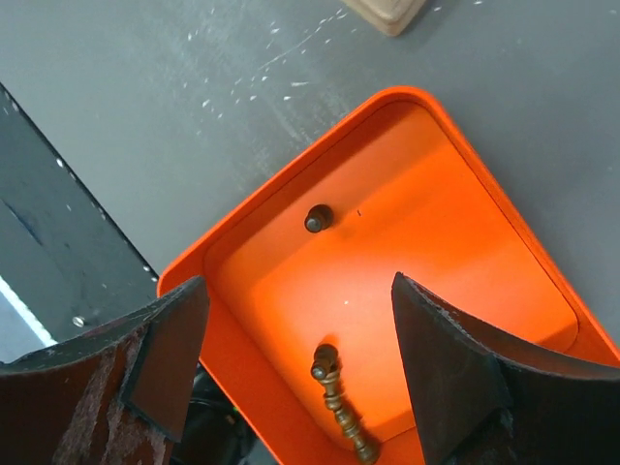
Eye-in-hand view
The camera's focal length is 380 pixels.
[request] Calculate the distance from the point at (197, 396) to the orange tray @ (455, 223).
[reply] 22.0 centimeters.
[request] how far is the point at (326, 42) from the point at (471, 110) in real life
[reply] 9.3 centimeters.
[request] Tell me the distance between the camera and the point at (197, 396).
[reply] 28.0 centimeters.
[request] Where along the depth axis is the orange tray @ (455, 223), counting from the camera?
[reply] 22.5 centimeters.
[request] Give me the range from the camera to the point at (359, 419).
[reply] 26.6 centimeters.
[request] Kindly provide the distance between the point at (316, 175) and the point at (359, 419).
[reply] 17.3 centimeters.
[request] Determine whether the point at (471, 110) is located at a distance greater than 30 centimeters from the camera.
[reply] No.
